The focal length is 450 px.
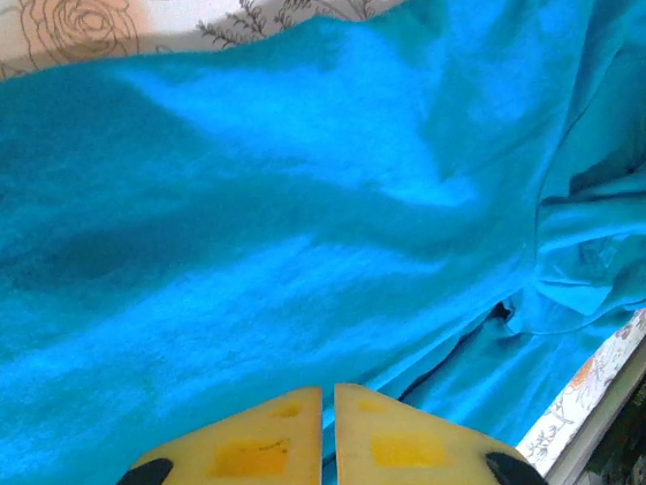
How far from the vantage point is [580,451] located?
32.8 centimetres

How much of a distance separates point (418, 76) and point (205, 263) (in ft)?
0.327

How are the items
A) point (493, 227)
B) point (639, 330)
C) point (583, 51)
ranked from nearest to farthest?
point (493, 227), point (583, 51), point (639, 330)

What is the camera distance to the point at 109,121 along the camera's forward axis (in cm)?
11.0

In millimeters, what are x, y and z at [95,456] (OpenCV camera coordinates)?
(-62, 59, 121)

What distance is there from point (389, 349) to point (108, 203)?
0.115 metres

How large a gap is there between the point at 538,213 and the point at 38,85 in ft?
0.683

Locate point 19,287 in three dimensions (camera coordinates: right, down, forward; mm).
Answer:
(-70, 10, 102)

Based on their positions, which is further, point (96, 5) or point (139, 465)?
point (96, 5)

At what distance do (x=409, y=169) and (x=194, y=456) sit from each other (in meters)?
0.134

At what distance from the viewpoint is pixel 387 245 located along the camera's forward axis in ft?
0.566

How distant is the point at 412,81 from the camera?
159 millimetres

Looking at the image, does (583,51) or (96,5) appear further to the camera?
(583,51)

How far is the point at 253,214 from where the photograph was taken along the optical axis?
0.139 meters

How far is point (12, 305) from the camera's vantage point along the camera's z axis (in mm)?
102

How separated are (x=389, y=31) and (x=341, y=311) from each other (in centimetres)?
9.7

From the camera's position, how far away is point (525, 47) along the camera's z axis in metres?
0.206

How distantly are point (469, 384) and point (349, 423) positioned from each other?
0.157 m

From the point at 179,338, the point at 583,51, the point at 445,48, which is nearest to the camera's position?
the point at 179,338

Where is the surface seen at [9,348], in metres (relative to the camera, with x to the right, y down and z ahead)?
(-0.074, 0.025, 0.104)

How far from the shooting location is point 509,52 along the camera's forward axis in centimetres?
20.3

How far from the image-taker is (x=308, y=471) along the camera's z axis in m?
0.060

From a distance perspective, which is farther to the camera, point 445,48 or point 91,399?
point 445,48
